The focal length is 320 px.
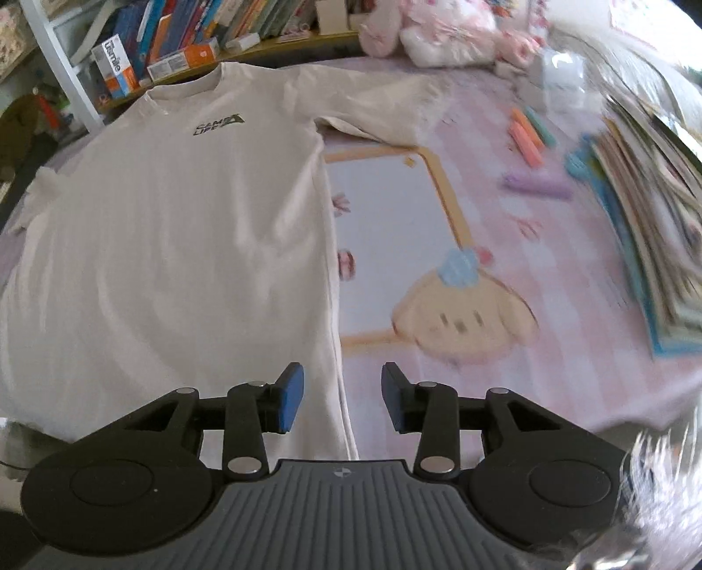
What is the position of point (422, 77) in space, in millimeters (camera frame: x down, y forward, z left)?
(-306, 384, -118)

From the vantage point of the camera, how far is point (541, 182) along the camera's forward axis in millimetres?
262

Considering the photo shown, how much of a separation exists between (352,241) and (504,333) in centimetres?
13.8

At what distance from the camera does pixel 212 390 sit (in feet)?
0.696

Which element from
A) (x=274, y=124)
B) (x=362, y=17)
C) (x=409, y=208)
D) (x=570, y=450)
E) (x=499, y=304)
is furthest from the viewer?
(x=362, y=17)

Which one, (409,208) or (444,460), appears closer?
(444,460)

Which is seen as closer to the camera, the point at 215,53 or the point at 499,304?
the point at 499,304

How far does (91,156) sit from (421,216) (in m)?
0.596

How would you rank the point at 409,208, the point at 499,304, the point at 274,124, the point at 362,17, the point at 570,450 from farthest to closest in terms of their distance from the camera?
the point at 362,17, the point at 274,124, the point at 409,208, the point at 499,304, the point at 570,450

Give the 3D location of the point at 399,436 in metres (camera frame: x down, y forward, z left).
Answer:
(0.089, 0.185, -0.037)

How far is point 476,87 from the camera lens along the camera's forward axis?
385 mm

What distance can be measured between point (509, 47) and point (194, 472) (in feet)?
1.967

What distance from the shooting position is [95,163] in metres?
0.423

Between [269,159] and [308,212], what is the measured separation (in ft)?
0.326

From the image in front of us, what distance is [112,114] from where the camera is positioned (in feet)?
1.782

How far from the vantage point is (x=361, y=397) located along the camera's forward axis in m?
0.201

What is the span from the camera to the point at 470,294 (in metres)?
0.227

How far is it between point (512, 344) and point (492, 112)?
0.318 metres

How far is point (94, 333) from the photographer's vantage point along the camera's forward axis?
25.0cm

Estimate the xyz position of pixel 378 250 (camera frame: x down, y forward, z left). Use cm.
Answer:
(-3.3, 25.6, -3.1)

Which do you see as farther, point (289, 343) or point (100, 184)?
point (100, 184)

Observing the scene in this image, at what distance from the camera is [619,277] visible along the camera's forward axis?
0.214 meters

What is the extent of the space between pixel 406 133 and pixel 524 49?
1.034 ft
